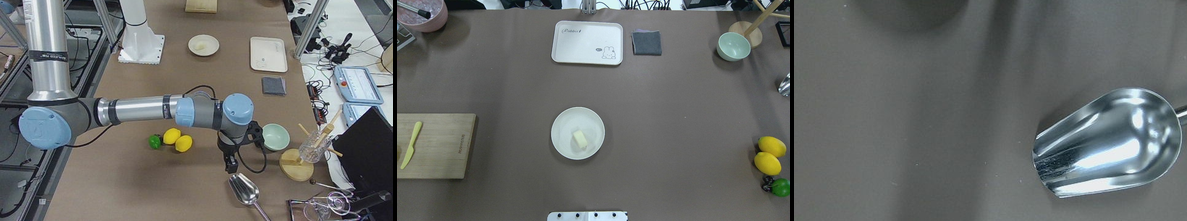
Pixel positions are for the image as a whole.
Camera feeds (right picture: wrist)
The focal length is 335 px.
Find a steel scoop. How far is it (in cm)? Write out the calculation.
Pixel: (1111, 144)
Opposite edges: (1138, 88), (1154, 179)
Size in the image = sqrt((1154 - 1138)^2 + (179 - 88)^2) = 92 px
True size: about 9.3 cm
Distance = focal length * true size / size in the image = 335 * 9.3 / 92 = 33.9 cm
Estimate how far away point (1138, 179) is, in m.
0.341
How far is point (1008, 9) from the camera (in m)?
0.362
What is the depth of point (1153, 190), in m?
0.371
